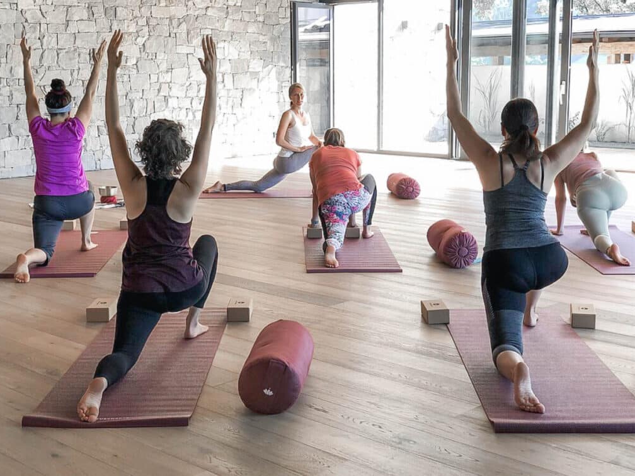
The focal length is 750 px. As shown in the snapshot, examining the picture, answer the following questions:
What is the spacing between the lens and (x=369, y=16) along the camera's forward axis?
10718 millimetres

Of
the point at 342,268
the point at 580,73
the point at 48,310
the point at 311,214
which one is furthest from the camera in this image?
the point at 580,73

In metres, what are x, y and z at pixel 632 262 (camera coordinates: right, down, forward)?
(1.83, 0.14, 4.33)

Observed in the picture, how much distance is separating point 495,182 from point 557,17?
273 inches

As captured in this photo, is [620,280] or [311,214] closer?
[620,280]

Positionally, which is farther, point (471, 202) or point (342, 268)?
point (471, 202)

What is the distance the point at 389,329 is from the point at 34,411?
58.4 inches

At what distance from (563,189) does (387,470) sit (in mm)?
3244

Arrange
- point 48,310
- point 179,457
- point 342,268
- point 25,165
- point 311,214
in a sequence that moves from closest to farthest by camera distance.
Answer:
point 179,457 → point 48,310 → point 342,268 → point 311,214 → point 25,165

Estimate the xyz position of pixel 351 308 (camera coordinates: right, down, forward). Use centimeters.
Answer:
(16, 33, 352)

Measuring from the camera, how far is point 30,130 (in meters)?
4.13

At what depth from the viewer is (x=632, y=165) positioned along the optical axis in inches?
360

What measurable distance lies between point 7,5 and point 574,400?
762 centimetres

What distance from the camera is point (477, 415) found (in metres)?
2.36

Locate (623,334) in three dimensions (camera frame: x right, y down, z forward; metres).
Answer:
(1.28, 0.40, 3.12)

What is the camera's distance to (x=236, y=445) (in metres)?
2.19

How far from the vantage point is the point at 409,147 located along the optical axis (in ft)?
35.4

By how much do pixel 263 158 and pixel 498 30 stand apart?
356 centimetres

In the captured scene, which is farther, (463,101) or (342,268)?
(463,101)

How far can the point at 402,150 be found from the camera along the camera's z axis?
10.8 m

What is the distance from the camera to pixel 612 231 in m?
5.20

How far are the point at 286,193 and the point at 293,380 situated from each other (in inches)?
191

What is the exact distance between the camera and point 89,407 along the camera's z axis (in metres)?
2.33
